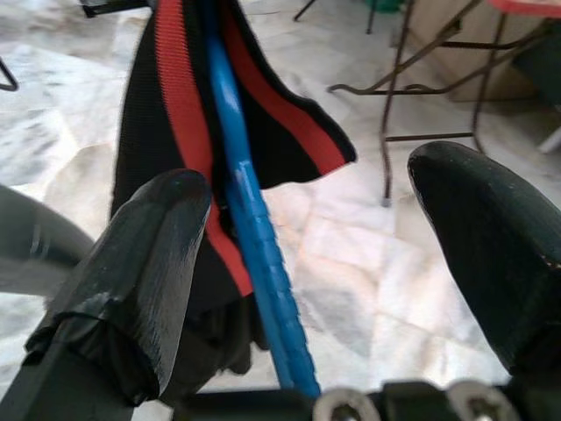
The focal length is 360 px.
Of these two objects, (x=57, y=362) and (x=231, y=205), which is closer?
(x=57, y=362)

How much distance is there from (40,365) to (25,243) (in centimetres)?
33.9

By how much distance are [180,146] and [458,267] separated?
0.422 feet

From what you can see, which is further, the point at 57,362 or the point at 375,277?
the point at 375,277

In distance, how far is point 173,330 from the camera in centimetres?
7.1

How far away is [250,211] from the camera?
0.167 m

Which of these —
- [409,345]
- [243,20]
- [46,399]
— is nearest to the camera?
[46,399]

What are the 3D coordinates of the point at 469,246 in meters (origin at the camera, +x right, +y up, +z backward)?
(0.040, -0.008, -0.075)

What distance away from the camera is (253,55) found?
0.156m

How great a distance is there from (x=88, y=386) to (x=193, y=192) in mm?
45

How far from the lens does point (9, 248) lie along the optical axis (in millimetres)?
319

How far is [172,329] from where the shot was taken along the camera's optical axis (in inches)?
2.79

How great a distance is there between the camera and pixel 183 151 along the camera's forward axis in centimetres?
16.7

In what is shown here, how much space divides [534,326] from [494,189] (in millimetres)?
25

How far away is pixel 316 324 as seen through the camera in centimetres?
94.1

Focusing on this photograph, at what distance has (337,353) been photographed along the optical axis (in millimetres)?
902

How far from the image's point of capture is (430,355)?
93.2cm

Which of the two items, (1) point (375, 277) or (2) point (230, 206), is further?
(1) point (375, 277)

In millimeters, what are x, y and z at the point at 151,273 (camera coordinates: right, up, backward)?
(-23, -12, -63)

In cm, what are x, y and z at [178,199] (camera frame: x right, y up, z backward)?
(-2.1, 0.2, -7.2)

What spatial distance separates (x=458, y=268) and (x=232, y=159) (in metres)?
0.110

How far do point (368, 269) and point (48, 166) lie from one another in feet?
3.467

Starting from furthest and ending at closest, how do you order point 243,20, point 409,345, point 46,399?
point 409,345, point 243,20, point 46,399
